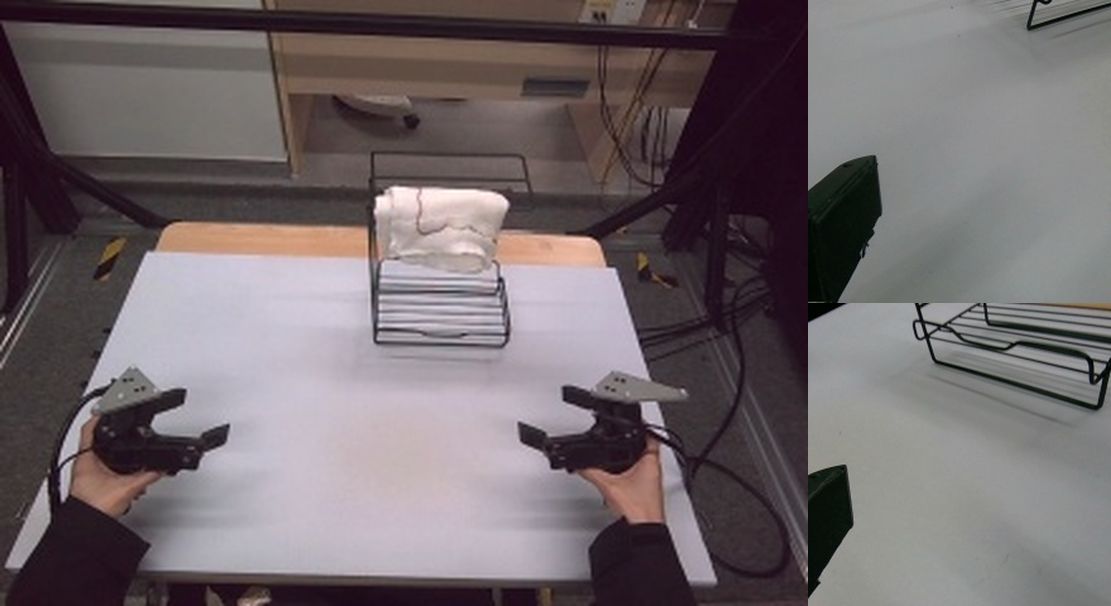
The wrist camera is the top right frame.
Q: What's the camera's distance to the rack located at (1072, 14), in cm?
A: Around 34.8cm.
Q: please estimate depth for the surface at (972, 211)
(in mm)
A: The depth is 166mm.
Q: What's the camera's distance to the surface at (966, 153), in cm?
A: It's 19.3cm away.
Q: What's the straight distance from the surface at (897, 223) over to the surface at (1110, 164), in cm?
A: I'd say 15.6cm.
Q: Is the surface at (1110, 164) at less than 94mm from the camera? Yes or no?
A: no
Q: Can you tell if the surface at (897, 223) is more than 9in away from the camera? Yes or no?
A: no
